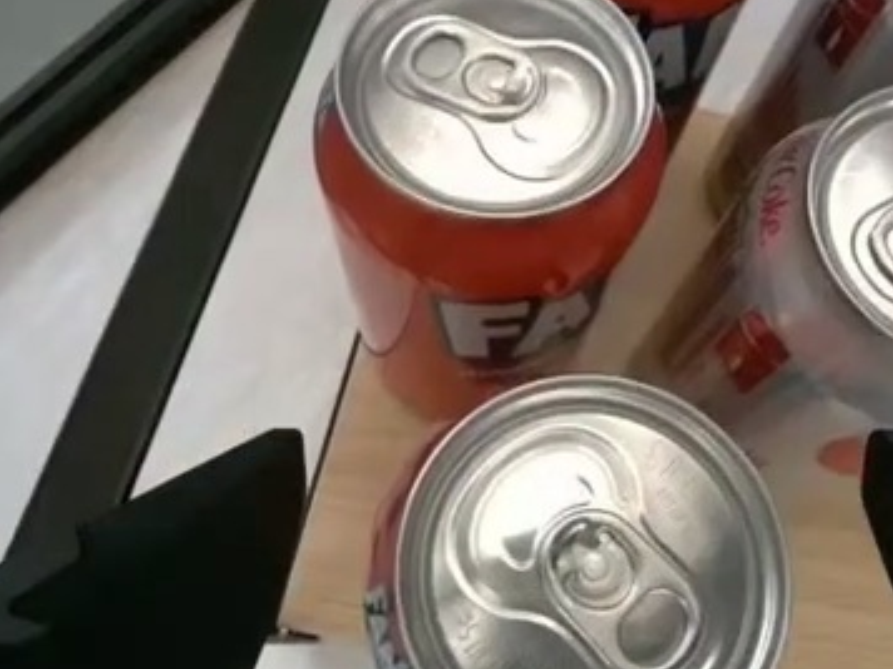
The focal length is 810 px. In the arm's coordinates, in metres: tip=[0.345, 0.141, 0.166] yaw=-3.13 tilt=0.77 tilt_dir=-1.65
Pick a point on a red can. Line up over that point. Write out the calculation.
Red can: pixel (578, 565)
Going straight down, the gripper lands at: (572, 472)
Offset right in the image: about 0.000 m
Offset up in the image: about -0.013 m
Image right, in the arm's axes = (cos(yaw), sin(yaw)) = (cos(-3.13), sin(-3.13)) = (-1.000, -0.012)
Image up, in the arm's axes = (-sin(yaw), cos(yaw)) = (0.012, -1.000)
Move = offset right * image right + offset up * image up = 0.000 * (-1.000, -0.012) + (-0.013) * (0.012, -1.000) = (0.000, 0.013) m
Target = tip + move = (0.345, 0.141) + (0.000, 0.013) = (0.345, 0.154) m
Distance to move = sqrt(0.000^2 + 0.013^2) = 0.013 m
Lined up before moving (within 0.02 m)? 0.013 < 0.02, so yes
